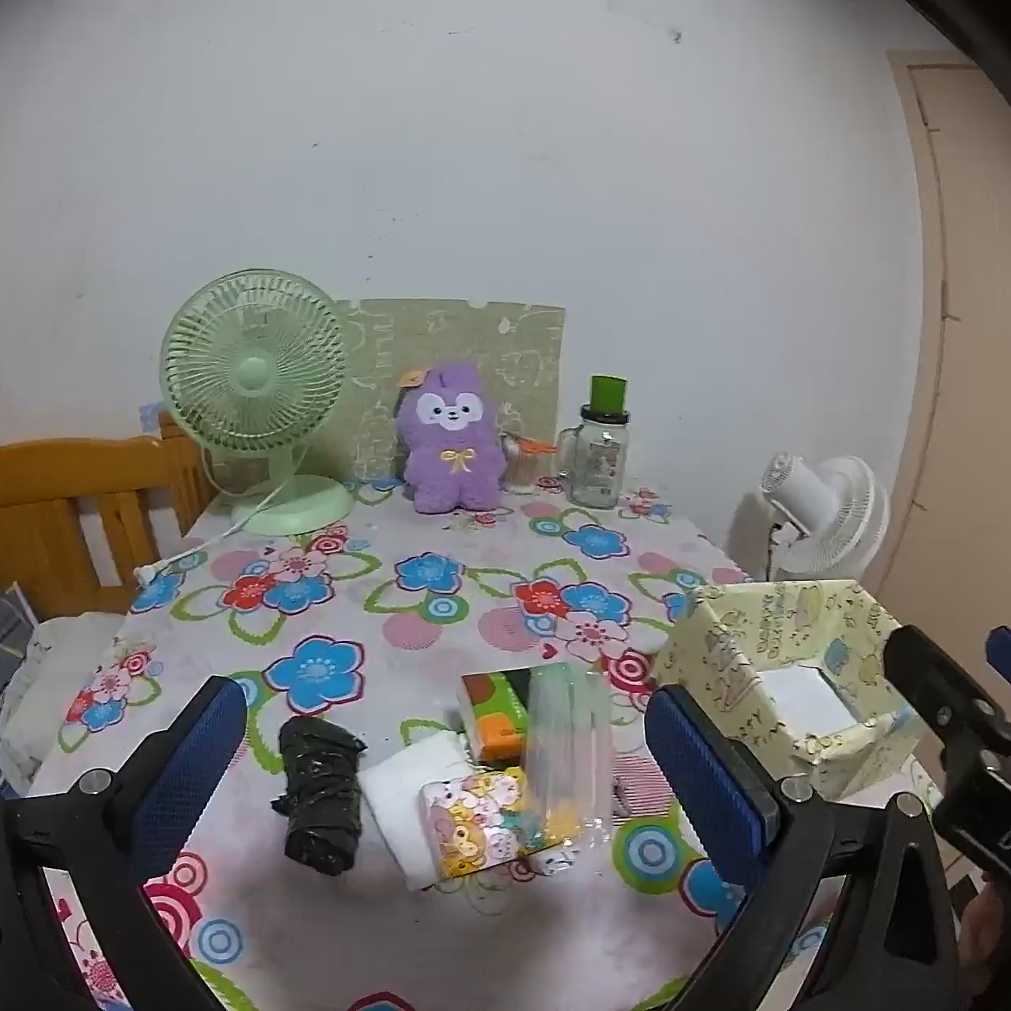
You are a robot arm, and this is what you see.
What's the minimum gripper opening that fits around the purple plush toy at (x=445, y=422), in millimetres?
Somewhere near 125 millimetres.
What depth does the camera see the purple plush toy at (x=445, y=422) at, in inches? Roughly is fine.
I'd estimate 25 inches.
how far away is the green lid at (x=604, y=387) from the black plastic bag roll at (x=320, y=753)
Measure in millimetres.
It comes to 560 millimetres.
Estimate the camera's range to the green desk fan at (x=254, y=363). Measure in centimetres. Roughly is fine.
Roughly 44 centimetres.
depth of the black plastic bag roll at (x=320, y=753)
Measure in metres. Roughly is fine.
Close to 0.26 metres.
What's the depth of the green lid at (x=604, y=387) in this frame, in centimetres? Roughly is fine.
The depth is 60 centimetres.
